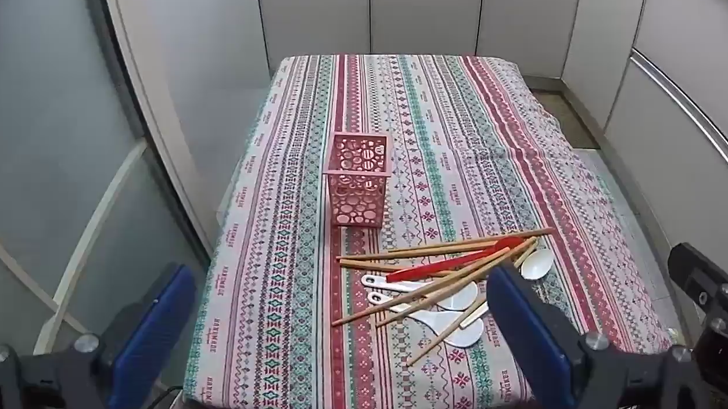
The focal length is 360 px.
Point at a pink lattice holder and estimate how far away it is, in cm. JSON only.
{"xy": [354, 198], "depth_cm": 39.9}
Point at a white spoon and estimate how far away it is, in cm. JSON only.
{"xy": [470, 329], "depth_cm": 32.4}
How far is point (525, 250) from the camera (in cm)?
39.0
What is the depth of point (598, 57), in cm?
99.4
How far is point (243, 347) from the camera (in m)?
0.316
